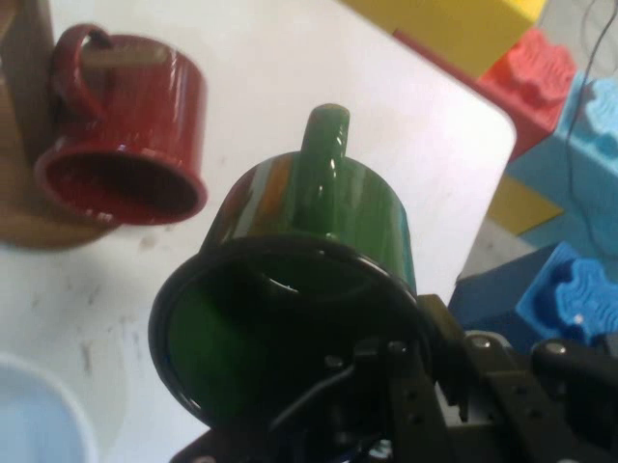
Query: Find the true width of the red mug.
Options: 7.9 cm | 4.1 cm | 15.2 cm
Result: 7.9 cm
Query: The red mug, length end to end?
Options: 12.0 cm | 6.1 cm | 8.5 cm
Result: 12.0 cm
